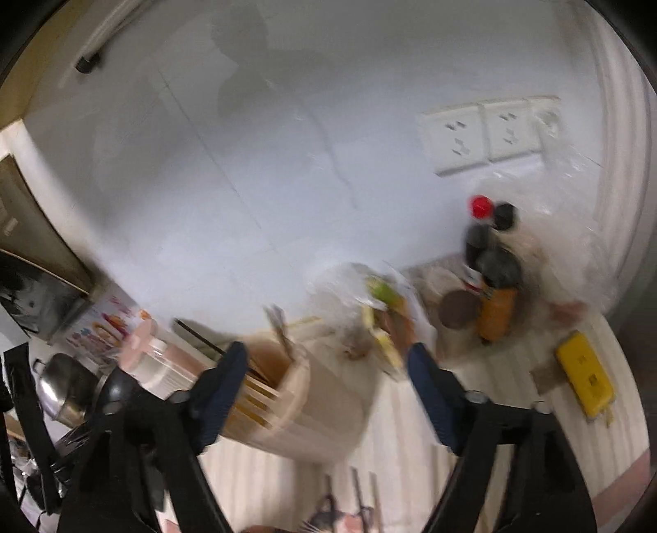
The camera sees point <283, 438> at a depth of 21.6 cm.
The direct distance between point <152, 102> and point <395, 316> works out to 44.6 cm.
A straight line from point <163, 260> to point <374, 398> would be 43.8 cm long.
